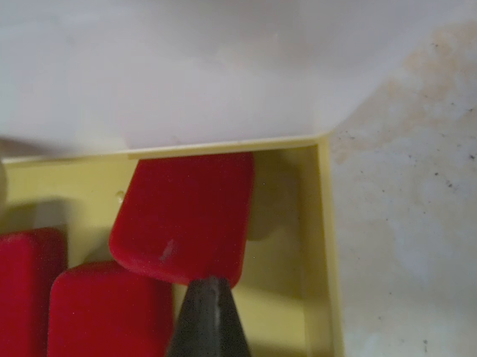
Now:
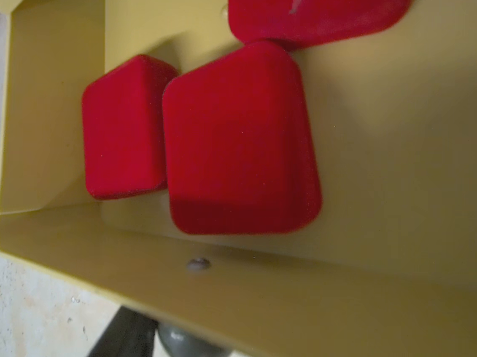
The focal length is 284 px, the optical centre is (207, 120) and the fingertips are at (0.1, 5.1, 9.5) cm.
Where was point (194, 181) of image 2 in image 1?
out of view
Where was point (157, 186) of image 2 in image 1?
out of view
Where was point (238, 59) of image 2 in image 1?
[117, 281]
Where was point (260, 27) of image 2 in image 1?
[138, 260]
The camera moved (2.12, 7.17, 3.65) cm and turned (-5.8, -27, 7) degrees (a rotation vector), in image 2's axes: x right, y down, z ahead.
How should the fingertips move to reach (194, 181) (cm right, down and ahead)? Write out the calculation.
Match in image 1: out of view, so can't triangulate
Depth ≈ 10.0 cm
Right of the camera = (x - centre x) * depth / focal length = (194 - 207) * 10.0 / 284 = -0.5 cm
Down from the camera = (y - centre y) * depth / focal length = (181 - 120) * 10.0 / 284 = 2.1 cm
Offset = (right, down, depth) - fingertips = (-0.5, 2.1, 10.0) - (0.1, 5.1, 9.5) = (-0.6, -3.0, 0.5) cm
Would closing now pinch that exact spot? no
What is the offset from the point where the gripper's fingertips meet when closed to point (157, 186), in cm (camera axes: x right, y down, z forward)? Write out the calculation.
Match in image 1: out of view, so can't triangulate
Depth ≈ 11.6 cm
Right of the camera ≈ -2.0 cm
Down from the camera ≈ 2.5 cm
Offset = (right, down, depth) - fingertips = (-2.0, 2.5, 11.6) - (0.1, 5.1, 9.5) = (-2.1, -2.6, 2.1) cm
Would closing now pinch that exact spot? no
